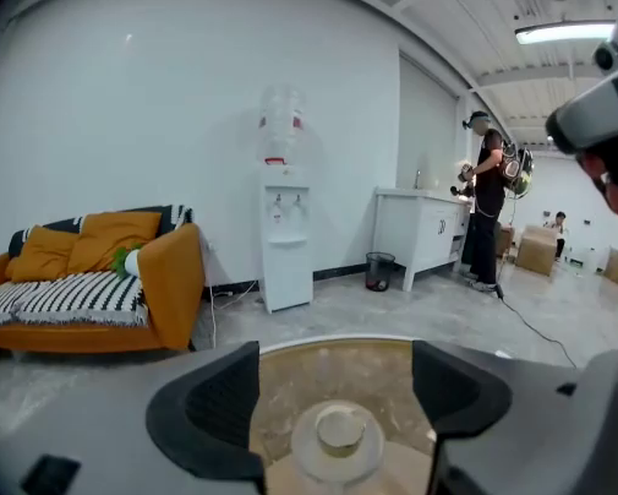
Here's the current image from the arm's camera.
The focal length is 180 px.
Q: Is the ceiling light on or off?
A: On
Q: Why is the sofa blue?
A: The sofa isn't blue; it's orange.
Q: What's the range from the camera to the person located at (486,204)? Tell me briefly.
A: Maybe 1.18 m.
Q: Tell me how far into the scene the spot at pixel (283,141) sits, measured from the camera. Tell me briefly.
A: Close to 0.97 m.
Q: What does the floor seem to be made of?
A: The floor looks like polished stone or glossy tile.
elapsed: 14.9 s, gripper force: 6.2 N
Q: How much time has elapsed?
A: The elapsed time is 14.9 seconds.
